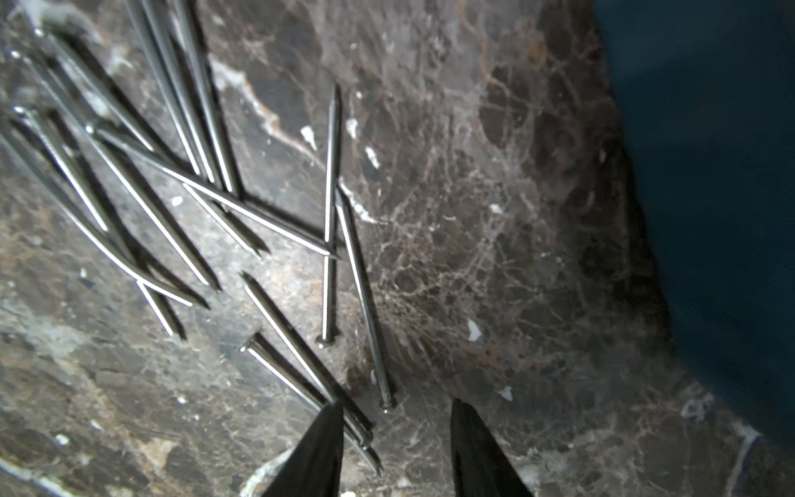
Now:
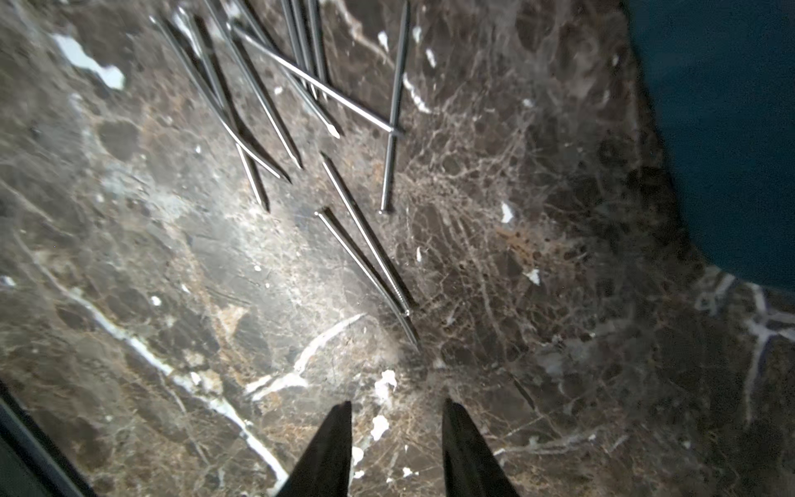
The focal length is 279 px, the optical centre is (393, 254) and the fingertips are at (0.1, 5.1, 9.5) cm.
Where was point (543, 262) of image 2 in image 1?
[516, 379]
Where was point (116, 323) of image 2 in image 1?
[18, 464]
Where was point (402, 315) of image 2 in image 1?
[357, 442]
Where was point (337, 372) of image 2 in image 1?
out of view
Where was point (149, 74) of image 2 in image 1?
out of view
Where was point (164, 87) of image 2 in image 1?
[20, 199]
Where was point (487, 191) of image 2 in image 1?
[451, 308]
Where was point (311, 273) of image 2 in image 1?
[248, 403]
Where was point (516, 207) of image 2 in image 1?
[484, 324]
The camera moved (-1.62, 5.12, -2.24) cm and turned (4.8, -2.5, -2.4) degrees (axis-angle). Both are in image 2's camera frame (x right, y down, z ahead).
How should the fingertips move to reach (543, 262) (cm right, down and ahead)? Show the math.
In image 1: (516, 379)
Lens distortion: small
With the camera's turn undone = (516, 379) rotated by (-4.8, 2.5, 2.4) degrees = (530, 417)
Disparity in y = 417 - 262 = 155 px
Pixels from centre = 417 - 254 = 163 px
Depth = (focal length * move down - pixels from centre * move ahead) / disparity = (279 * 5.12 - 163 * (-2.24)) / 155 = (1428.48 - (-365.12)) / 155 = 1793.6 / 155 = 11.6 cm
Right of the camera = (x - centre x) * depth / focal length = (543 - 393) * 11.6 / 279 = 6.2 cm
Down from the camera = (y - centre y) * depth / focal length = (262 - 254) * 11.6 / 279 = 0.3 cm
From the fingertips = (right, down, depth) - fingertips = (6.2, 0.3, 11.6) - (0.1, 5.1, 9.5) = (6.1, -4.8, 2.1) cm
Between the fingers? no
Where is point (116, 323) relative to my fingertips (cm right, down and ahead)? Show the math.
In image 1: (18, 464)
Lens distortion: small
With the camera's turn undone = (18, 464) rotated by (-4.8, 2.5, 2.4) degrees = (19, 473)
Disparity in y = 473 - 323 = 150 px
Pixels from centre = 473 - 254 = 219 px
Depth = (focal length * move down - pixels from centre * move ahead) / disparity = (279 * 5.12 - 219 * (-2.24)) / 150 = (1428.48 - (-490.56)) / 150 = 1919.04 / 150 = 12.8 cm
Right of the camera ≈ -12.8 cm
Down from the camera ≈ 2.9 cm
From the fingertips = (right, down, depth) - fingertips = (-12.8, 2.9, 12.8) - (0.1, 5.1, 9.5) = (-12.9, -2.2, 3.3) cm
Between the fingers? no
